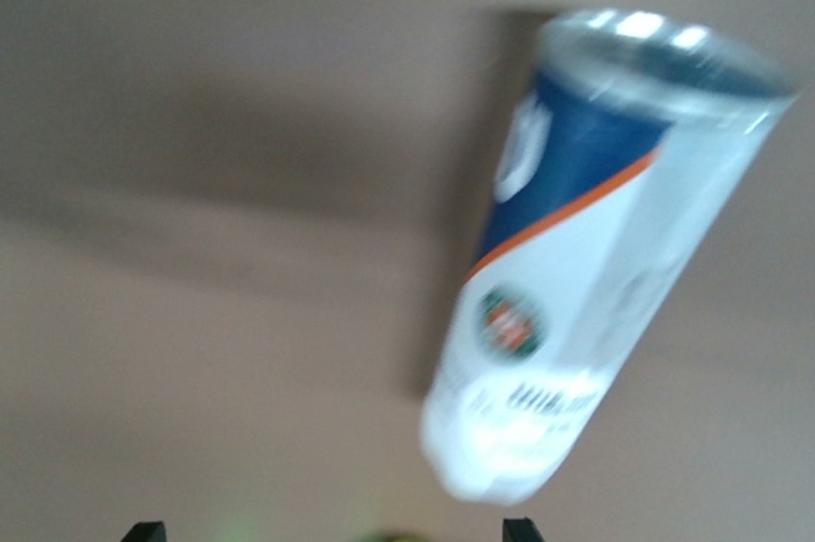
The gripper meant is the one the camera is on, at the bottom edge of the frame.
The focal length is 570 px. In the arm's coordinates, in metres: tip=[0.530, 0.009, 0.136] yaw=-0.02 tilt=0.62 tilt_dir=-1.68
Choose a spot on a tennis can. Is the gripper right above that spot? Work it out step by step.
Tennis can: at (606, 259)
Where the gripper would land: (363, 254)
Error right in the image ≈ 0.082 m
Error up in the image ≈ 0.048 m
Image right, in the arm's axes = (cos(yaw), sin(yaw)) = (cos(-0.02), sin(-0.02)) = (1.000, -0.020)
Image up, in the arm's axes = (-sin(yaw), cos(yaw)) = (0.020, 1.000)
Move = error right × image right + error up × image up = 0.082 × (1.000, -0.020) + 0.048 × (0.020, 1.000) = (0.083, 0.046) m
New position = tip + move = (0.530, 0.009) + (0.083, 0.046) = (0.613, 0.055) m
Length of the move = √(0.083² + 0.046²) = 0.095 m
Lined up (within 0.02 m)? 0.095 ≥ 0.02, so no
